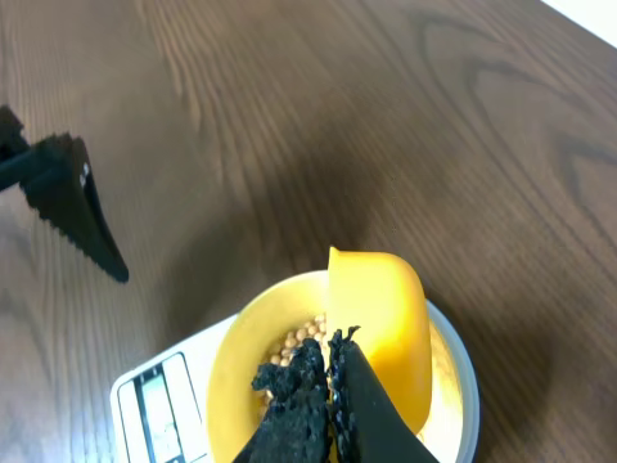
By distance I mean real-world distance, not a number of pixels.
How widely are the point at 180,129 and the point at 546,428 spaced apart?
0.387m

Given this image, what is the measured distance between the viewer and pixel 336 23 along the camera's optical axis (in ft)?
1.452

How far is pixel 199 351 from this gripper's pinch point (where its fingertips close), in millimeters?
200

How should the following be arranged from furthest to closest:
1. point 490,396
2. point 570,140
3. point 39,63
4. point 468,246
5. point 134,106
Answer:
point 39,63 → point 134,106 → point 570,140 → point 468,246 → point 490,396

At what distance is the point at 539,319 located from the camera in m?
0.262

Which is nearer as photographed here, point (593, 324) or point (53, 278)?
point (593, 324)

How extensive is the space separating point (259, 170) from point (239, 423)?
0.725 feet

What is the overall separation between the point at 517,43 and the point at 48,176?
390mm

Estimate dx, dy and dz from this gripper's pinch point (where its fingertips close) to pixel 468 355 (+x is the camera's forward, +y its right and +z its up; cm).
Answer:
(16.7, 10.0, -4.4)

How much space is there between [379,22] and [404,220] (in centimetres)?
23.7

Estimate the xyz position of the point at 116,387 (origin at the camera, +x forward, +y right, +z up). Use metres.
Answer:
(0.286, -0.131, -0.107)

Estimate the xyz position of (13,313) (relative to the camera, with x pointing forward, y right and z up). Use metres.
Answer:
(0.357, -0.252, -0.070)

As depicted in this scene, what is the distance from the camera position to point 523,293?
27.2cm

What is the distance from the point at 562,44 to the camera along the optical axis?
1.192ft

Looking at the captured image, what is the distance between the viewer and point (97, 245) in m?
0.208

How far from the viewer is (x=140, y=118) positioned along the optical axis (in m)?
0.439

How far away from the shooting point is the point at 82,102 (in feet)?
1.554

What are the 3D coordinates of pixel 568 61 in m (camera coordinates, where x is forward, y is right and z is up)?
(0.353, 0.225, 0.147)

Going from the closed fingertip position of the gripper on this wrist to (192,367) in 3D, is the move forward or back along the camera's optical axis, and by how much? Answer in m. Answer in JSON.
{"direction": "forward", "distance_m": 0.179}

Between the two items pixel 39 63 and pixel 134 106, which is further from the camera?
pixel 39 63

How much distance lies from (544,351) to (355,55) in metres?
0.311

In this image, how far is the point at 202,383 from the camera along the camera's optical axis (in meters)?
0.267

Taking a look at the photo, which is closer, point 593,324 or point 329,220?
point 593,324

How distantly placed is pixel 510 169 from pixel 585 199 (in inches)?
2.16

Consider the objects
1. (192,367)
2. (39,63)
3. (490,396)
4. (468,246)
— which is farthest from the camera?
(39,63)

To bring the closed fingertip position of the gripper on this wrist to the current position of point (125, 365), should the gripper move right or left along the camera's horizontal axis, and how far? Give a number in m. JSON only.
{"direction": "left", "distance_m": 0.137}

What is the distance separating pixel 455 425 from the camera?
173 mm
